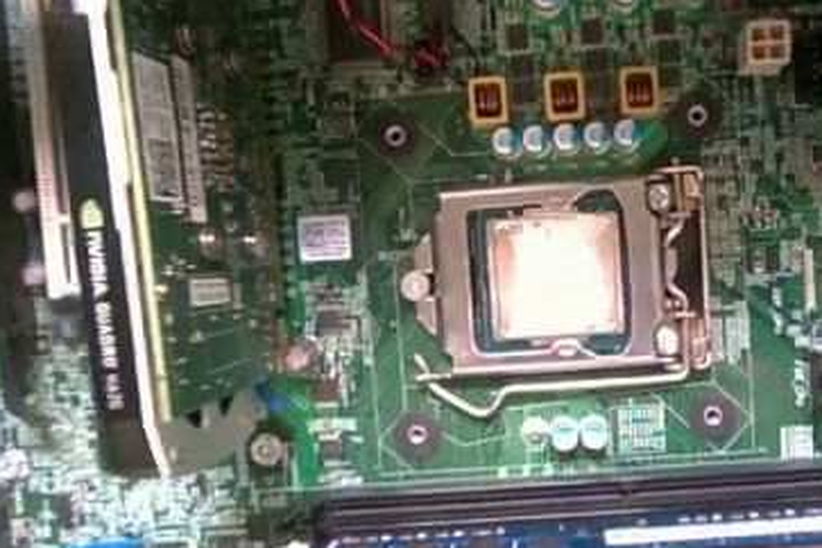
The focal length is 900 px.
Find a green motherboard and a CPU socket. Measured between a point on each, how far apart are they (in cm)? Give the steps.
Green motherboard: pixel (626, 127), depth ≈ 21.6 cm
CPU socket: pixel (576, 284), depth ≈ 22.1 cm
Offset in the image plane ≈ 3.9 cm
Depth offset = 22.1 - 21.6 = 0.5 cm
Total distance = √(offset in the image plane² + depth offset²) = √(3.9² + 0.5²) = 3.9 cm
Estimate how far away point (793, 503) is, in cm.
22.2
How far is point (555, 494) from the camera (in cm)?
22.6
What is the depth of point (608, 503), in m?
0.23
